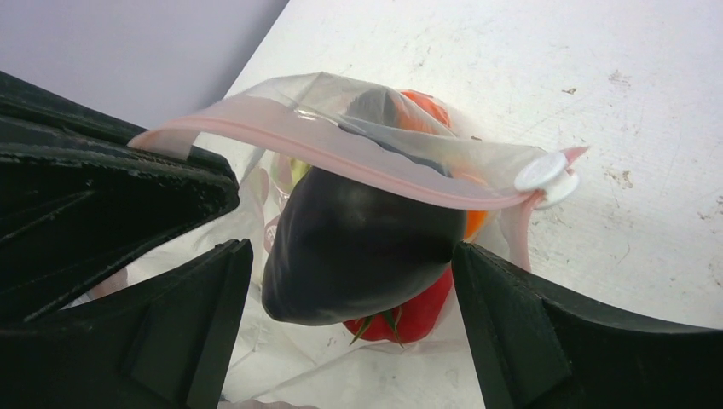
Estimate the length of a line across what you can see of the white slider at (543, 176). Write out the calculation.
Real span ≈ 1.4 cm
Opposite edges: (533, 161), (559, 201)
Span in the image = √((559 - 533)² + (201 - 161)²) = 48 px
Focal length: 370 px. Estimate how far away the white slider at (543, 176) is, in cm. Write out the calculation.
Depth = focal length × real span / span in the image = 370 × 1.4 / 48 = 10.8 cm
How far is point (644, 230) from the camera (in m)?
0.273
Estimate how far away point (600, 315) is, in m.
0.074
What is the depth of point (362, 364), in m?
0.323
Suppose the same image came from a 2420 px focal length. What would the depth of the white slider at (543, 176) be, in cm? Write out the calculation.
Depth = focal length × real span / span in the image = 2420 × 1.4 / 48 = 70.6 cm
